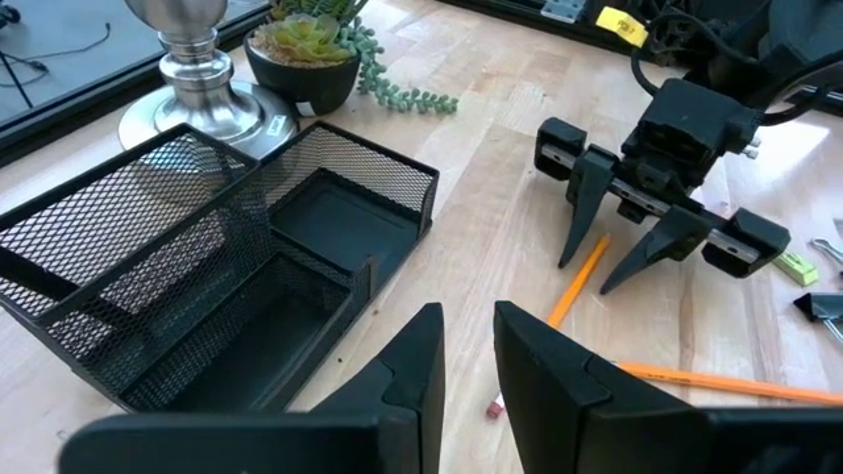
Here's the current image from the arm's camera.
What forward distance along the approach axis separates the fingertips from the orange pencil near (727,383)?
=> 11.9 cm.
Along the approach direction, how far is the organizer near (179,282) past the fingertips?
=> 8.3 cm.
How far must the end effector travel sideways and vertically to aim directly at the orange pencil near (727,383)?
=> Right 17.6 cm, then down 11.6 cm.
How far do I need to slide sideways to line up with the organizer near (179,282)?
=> Left 12.5 cm.
